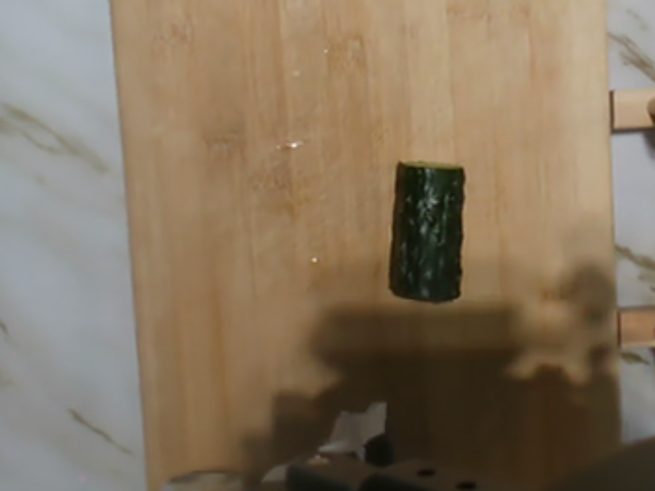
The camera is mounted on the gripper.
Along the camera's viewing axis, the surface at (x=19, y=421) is 17.1 inches out.
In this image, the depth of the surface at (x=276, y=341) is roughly 16.3 inches.
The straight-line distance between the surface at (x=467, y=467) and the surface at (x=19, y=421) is 8.8 inches.
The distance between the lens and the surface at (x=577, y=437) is 16.5 inches.
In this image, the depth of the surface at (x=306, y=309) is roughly 16.2 inches.
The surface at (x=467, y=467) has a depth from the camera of 16.6 inches.
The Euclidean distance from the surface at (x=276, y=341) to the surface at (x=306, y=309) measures 0.8 inches.
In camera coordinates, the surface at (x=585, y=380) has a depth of 16.4 inches.
